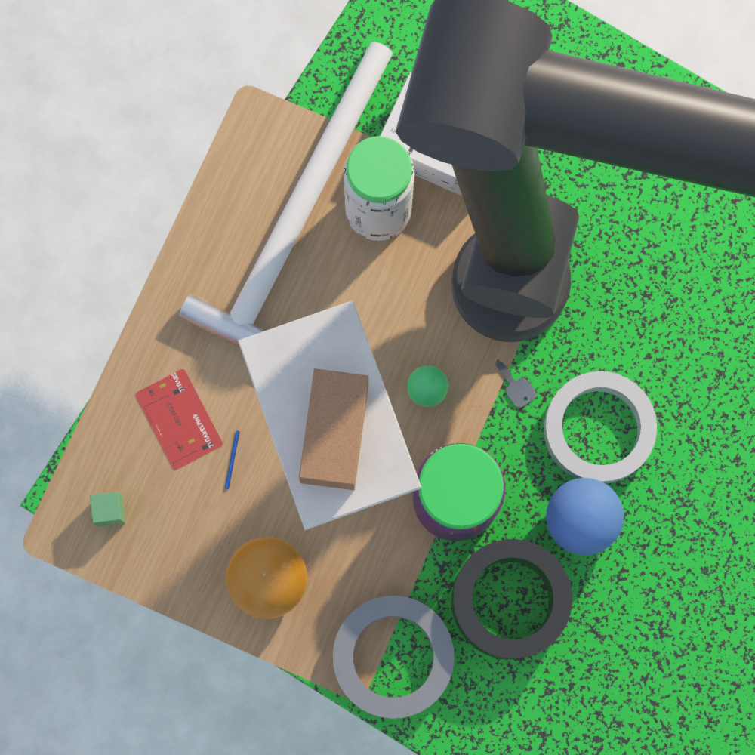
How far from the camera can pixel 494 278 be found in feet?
5.394

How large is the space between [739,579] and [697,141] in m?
0.622

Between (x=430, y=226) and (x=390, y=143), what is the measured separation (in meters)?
0.159

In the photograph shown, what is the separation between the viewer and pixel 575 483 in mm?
1728

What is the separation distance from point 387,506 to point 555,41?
0.502 metres

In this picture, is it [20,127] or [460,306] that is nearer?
[460,306]

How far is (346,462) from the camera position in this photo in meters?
1.483

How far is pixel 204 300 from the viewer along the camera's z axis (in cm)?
179.8

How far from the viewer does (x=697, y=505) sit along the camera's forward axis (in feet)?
5.844

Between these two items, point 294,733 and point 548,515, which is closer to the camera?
point 548,515

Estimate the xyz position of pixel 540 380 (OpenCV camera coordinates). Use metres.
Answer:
(0.160, 0.003, 1.802)

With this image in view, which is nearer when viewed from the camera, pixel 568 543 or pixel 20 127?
pixel 568 543

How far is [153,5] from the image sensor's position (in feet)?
8.314

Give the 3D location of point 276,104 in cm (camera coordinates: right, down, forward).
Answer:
(-10.1, -27.4, 185.0)

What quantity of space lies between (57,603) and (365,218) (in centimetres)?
87.9

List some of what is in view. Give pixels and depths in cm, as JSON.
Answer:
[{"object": "card", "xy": [179, 419], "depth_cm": 179.3}, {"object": "hammer", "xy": [292, 211], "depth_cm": 180.4}]

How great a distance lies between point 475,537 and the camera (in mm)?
1775

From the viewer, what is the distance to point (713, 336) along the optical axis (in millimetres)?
1811
